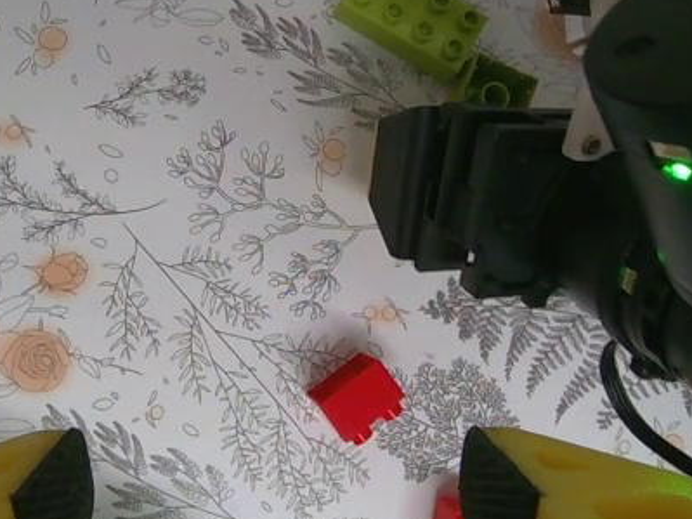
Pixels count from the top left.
- Answer left or right: which side of the red lego at x=358, y=394 is the hand on in the photo?
- Left
- is the green lego at x=420, y=21 close enough for the fingertips if they can only reach 0.4m?
- Yes
- From the green lego at x=420, y=21, which vertical direction in the image leads to the red lego at x=358, y=394? Say up or down.
- Down
